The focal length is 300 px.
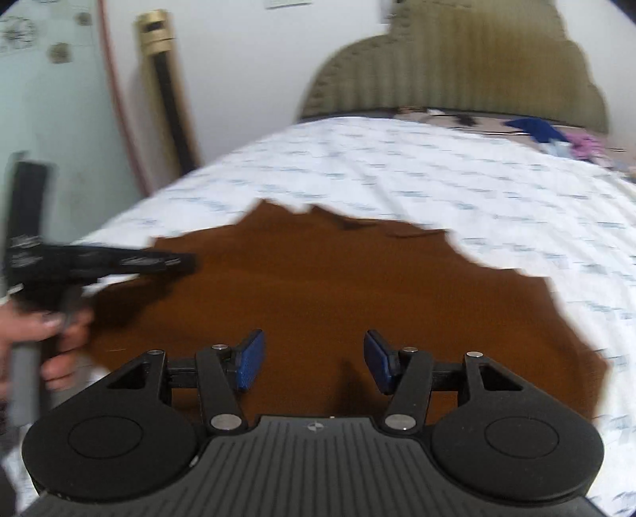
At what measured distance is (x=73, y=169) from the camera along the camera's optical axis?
2.258ft

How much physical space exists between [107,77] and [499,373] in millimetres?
1425

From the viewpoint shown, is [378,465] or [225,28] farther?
[225,28]

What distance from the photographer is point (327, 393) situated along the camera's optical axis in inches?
6.48

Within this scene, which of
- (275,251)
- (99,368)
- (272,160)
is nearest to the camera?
(99,368)

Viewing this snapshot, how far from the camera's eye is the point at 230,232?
1.110 feet

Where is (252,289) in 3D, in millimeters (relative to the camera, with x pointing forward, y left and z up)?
(265, 59, -22)

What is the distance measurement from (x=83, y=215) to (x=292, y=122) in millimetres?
888

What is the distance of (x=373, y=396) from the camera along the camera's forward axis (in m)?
0.159

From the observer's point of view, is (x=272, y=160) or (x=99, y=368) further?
(x=272, y=160)

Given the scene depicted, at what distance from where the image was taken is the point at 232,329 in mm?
223

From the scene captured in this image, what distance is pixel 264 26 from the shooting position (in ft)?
2.846

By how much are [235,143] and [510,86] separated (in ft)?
4.514

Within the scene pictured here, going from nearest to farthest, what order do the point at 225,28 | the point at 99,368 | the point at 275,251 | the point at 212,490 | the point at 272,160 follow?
the point at 212,490, the point at 99,368, the point at 275,251, the point at 272,160, the point at 225,28

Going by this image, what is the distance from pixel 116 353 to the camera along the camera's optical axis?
0.676 feet

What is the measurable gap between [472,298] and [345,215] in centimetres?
17.2

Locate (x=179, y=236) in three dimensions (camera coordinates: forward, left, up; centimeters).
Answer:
(33.9, 17.0, 3.6)

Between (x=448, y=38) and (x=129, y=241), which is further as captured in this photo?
(x=448, y=38)

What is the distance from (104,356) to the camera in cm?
20.6

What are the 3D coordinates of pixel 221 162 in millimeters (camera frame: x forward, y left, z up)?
(600, 210, 225)

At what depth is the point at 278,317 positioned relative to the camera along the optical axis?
0.782ft

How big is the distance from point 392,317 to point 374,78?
1.120 meters

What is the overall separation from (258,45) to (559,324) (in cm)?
125.0
